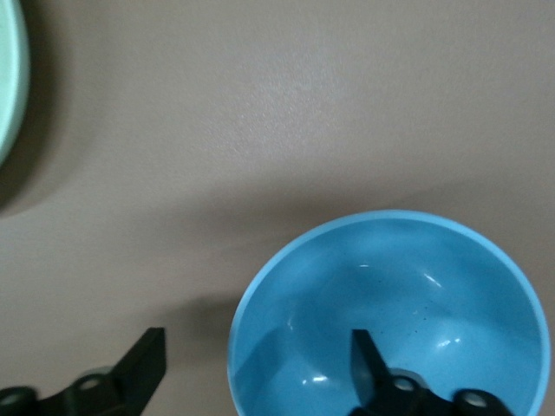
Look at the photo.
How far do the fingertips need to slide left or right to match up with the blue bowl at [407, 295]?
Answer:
7.8 cm to the right
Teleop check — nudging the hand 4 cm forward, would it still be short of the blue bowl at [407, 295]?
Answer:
no
